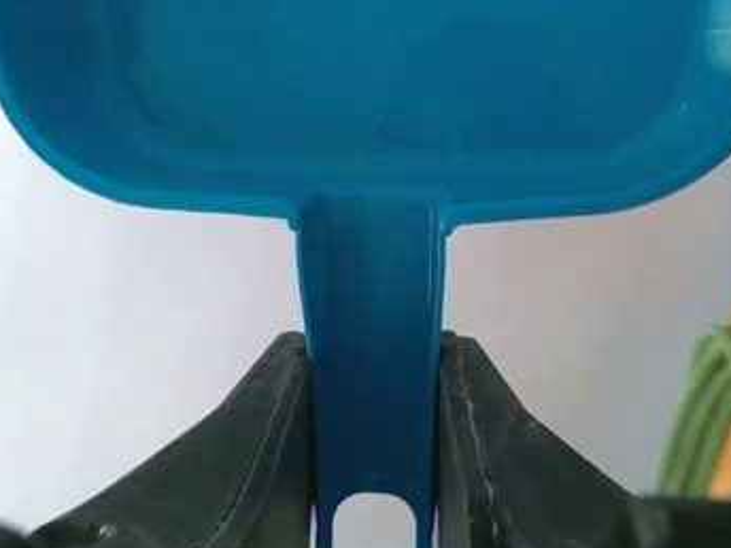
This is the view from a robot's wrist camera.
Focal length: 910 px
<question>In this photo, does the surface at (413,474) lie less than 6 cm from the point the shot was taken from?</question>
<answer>nope</answer>
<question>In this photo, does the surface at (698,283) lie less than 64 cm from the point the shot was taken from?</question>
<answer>nope</answer>
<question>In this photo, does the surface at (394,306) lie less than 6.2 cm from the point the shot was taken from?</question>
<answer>nope</answer>
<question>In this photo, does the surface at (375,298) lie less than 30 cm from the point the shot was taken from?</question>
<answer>yep</answer>
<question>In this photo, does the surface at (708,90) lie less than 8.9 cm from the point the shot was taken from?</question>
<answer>nope</answer>
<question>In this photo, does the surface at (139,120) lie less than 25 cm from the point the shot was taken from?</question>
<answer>yep</answer>
